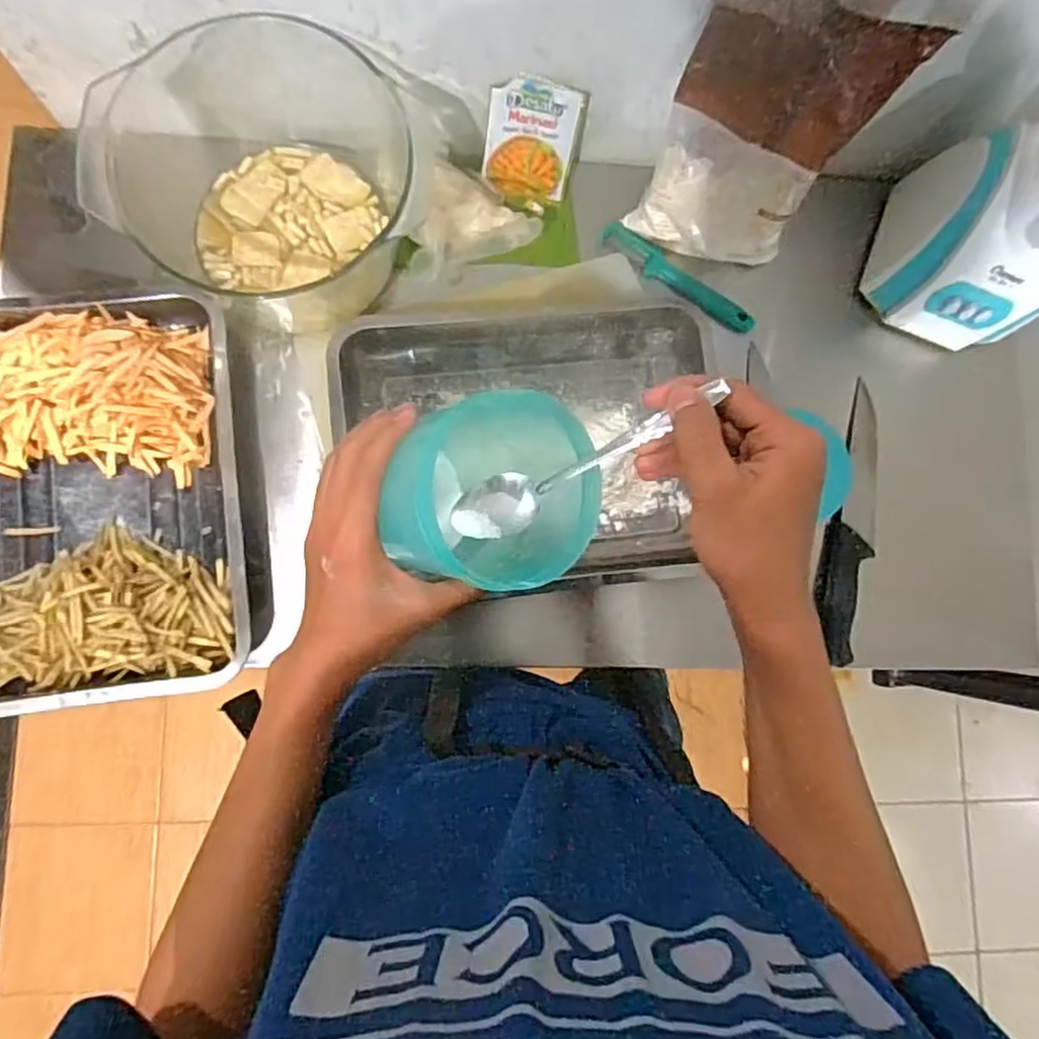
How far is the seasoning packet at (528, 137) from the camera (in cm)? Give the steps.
Endpoints: (536, 75), (536, 214)
Actual span ≈ 12.9 cm
Span in the image = 214 − 75 = 139 px
Focal length ≈ 670 px
Distance = focal length × actual span / span in the image = 670 × 12.9 / 139 = 62.2 cm
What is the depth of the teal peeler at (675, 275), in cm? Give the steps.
Endpoints: (605, 229), (749, 332)
Actual span ≈ 17.8 cm
Span in the image = √((749 − 605)² + (332 − 229)²) = 177 px
Distance = focal length × actual span / span in the image = 670 × 17.8 / 177 = 67.4 cm
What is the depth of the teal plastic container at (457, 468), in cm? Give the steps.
Endpoints: (379, 495), (602, 494)
Actual span ≈ 14.0 cm
Span in the image = √((602 − 379)² + (495 − 494)²) = 223 px
Distance = focal length × actual span / span in the image = 670 × 14.0 / 223 = 42.1 cm
